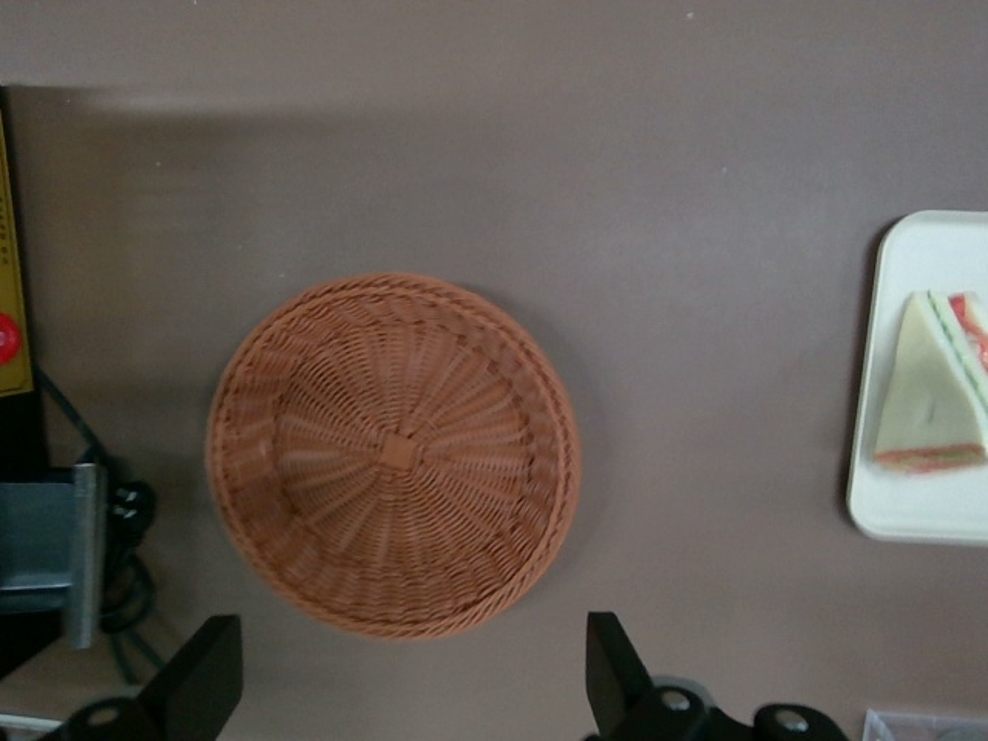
- A mislabeled point sits on the sandwich although it was supposed to mark the red button at pixel (8,328). Is the mistake an offset to the right or left?
- Right.
- Which way should the wrist shift in the image, right or left, to go from hovering above the sandwich to hovering above the red button at pixel (8,328)?
- Left.
